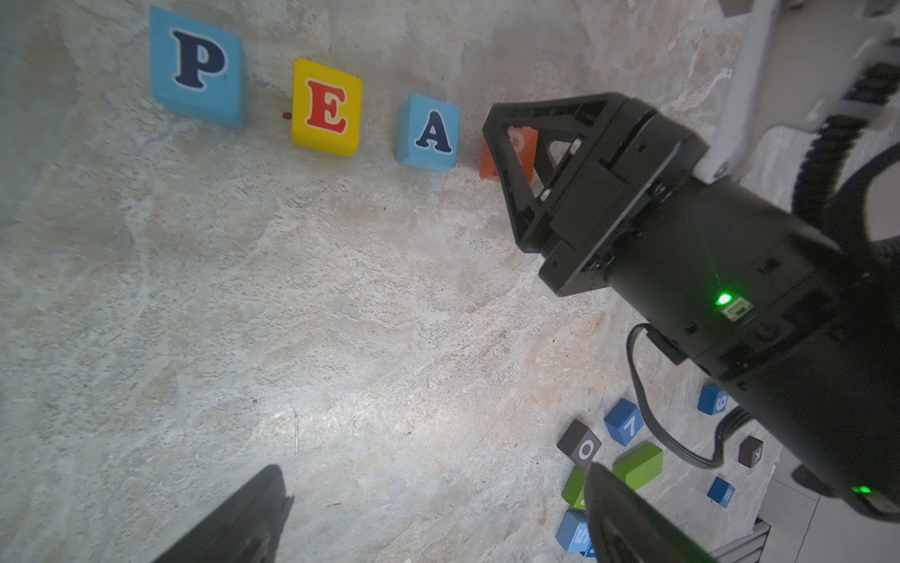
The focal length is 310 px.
Determine if the end effector, advanced 10 centimetres along its pointing direction, would still be short of the block at [195, 53]. Yes or no?
=> no
Moving forward 5.7 centimetres along where it's aimed, does the hand stay short of the cube at [326, 120]? Yes or no?
=> yes
Alignment to the cube at [326, 120], two components please: lateral and vertical. Report lengths in cm. Reply in plain English.
=> The move is 4.9 centimetres to the left and 9.0 centimetres up.
Left or right: which way must the jaws travel to line up with the block at [195, 53]? Reply in plain English.
=> Confirmed: left.
Which one, up or down in the camera frame, makes the tool point straight at the block at [195, 53]? Reply in plain English.
=> It has to go up to point at the block at [195, 53].
